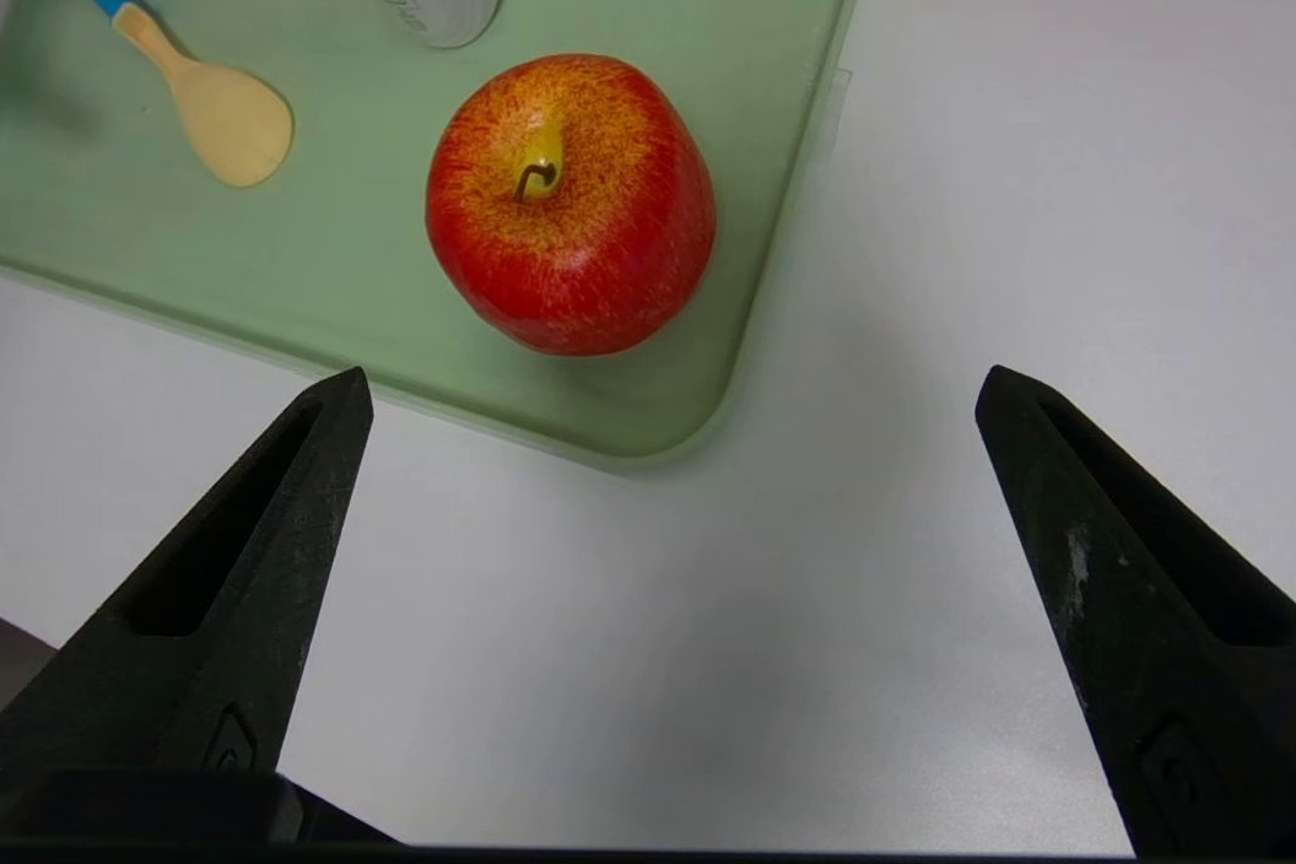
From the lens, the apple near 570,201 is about 19.4 cm away.
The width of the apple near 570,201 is 7.0 cm.
